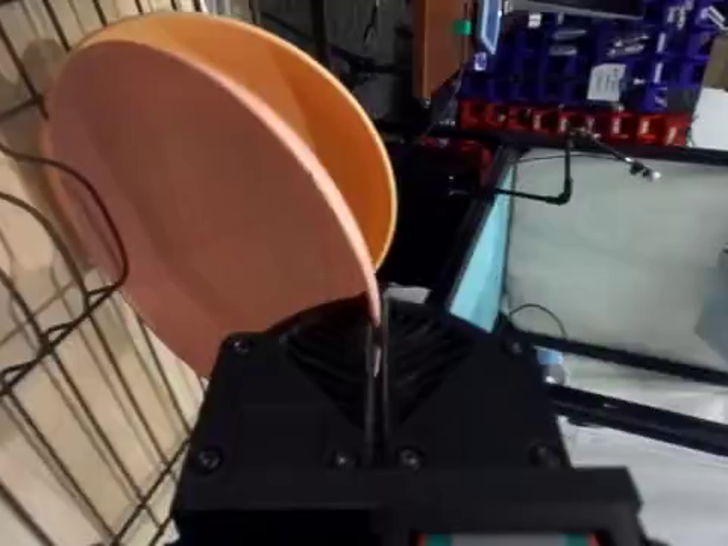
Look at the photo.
1. distance from camera to the pinkish plate seen at (214,199), in m? A rough figure will do. Just the number.
0.2
2. Depth estimate for the point at (546,222), please. [m] A rough figure will do. Just the number.
2.6
3. Compute the norm of the vector from the point at (372,40) to the pinkish plate seen at (214,199). [m] A rough figure will do. Just the number.
3.0
4. Is the point at (372,40) out past 2 meters from the camera? Yes or no?
yes
5. Distance of the point at (199,334) from camera < 0.5 meters? Yes or no?
yes
6. Checking: how far is the point at (467,288) from my camera right now, in m? A rough figure will do. Just the number.
1.8
7. Need the closer of the point at (630,235) and the point at (290,85) to the camera.
point at (290,85)
8. How far into the scene is the point at (530,62), counting from the camera, in m? A rough figure will do. Just the number.
3.6
